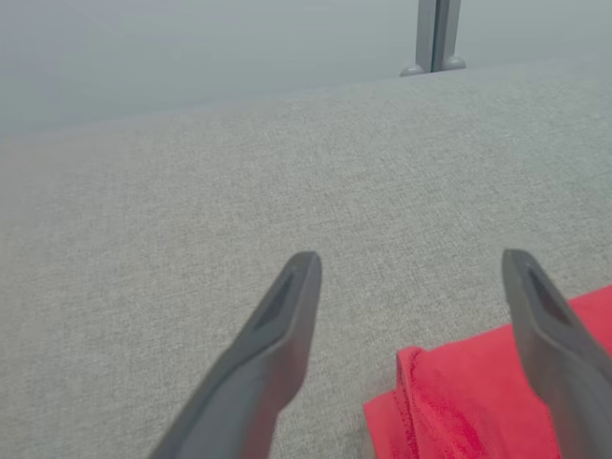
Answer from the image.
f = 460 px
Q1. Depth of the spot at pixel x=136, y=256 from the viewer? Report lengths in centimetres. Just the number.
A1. 25.1

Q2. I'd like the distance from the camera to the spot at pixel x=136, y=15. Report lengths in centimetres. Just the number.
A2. 57.0

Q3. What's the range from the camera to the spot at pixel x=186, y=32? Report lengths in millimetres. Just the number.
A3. 592

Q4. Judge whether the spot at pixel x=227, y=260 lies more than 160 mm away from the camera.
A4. yes

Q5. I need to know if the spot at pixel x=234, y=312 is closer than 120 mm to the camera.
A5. no

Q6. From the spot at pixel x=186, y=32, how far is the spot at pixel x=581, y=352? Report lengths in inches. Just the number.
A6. 24.1

